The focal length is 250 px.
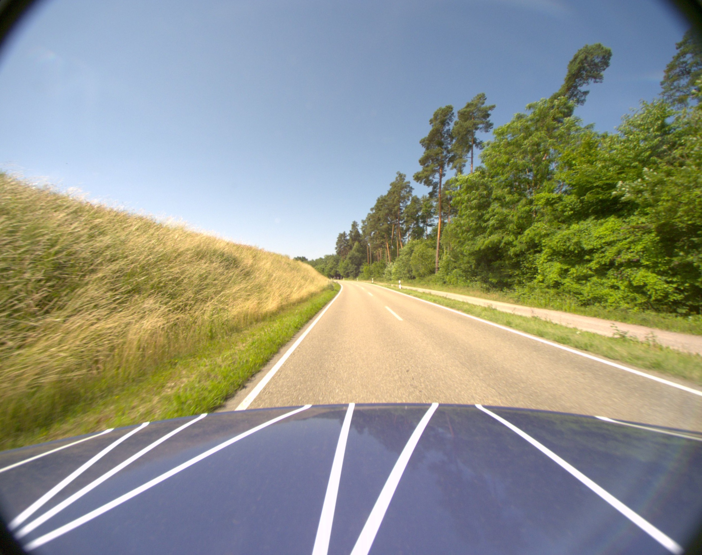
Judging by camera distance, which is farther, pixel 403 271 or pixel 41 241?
pixel 403 271

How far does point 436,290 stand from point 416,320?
2325cm

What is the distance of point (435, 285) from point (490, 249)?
17024 mm

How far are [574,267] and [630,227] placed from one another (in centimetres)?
262

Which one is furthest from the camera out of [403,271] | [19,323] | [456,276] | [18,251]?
[403,271]

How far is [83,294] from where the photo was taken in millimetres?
5292

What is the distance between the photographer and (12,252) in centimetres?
453

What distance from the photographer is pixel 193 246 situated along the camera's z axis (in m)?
11.7

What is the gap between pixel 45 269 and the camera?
16.7 ft

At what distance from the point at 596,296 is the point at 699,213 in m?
4.34

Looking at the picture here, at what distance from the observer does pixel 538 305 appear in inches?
538

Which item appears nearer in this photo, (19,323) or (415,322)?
(19,323)

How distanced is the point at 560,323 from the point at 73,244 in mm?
16485

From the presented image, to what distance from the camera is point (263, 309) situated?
953 cm

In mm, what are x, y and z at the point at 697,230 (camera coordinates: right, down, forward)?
(11965, -1730, 8542)

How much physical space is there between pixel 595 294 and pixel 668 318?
2197 millimetres

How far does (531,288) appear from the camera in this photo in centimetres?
1528

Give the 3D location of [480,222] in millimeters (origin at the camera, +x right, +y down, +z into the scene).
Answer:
(8872, -4033, 17130)

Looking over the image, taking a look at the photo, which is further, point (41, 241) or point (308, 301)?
point (308, 301)

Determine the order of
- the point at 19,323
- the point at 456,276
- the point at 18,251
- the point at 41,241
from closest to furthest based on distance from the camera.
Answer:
the point at 19,323 → the point at 18,251 → the point at 41,241 → the point at 456,276

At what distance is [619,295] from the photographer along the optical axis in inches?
413

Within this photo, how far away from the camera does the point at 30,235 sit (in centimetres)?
544

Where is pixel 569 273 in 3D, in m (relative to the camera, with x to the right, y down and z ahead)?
(11.14, -0.36, 12.66)
